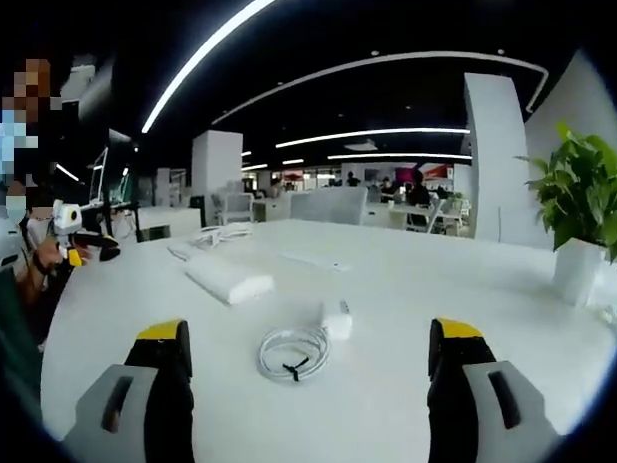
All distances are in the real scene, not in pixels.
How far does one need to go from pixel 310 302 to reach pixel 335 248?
33.1 centimetres

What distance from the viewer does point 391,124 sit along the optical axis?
3.82 metres

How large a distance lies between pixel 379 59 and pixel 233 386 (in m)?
3.04

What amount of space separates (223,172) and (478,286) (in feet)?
16.88

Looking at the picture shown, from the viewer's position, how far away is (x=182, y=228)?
2.05 metres

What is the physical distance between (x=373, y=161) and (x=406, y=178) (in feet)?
2.91

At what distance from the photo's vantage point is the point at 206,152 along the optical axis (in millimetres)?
4307

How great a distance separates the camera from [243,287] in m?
0.31

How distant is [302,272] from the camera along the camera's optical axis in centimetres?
44.6

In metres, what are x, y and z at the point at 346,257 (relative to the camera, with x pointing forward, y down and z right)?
(0.548, 0.068, 0.100)

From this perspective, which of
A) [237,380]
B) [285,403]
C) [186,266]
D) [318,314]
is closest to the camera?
[285,403]

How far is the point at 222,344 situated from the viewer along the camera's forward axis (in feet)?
0.69

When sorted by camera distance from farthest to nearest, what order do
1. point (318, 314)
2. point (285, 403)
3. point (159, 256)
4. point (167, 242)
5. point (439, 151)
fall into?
point (439, 151), point (167, 242), point (159, 256), point (318, 314), point (285, 403)

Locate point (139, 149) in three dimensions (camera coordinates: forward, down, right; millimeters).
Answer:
(3978, -2196, -4524)

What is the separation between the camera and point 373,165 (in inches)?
179.55

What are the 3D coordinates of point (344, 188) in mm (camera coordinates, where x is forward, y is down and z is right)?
(1267, -264, 221)

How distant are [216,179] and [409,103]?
4.33 m

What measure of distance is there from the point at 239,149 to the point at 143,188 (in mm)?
2843

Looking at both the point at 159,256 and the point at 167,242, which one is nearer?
the point at 159,256

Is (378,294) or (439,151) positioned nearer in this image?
(378,294)

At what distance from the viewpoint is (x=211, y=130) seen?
4316 mm

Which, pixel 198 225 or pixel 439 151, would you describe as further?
pixel 439 151

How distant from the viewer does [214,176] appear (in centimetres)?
446.8
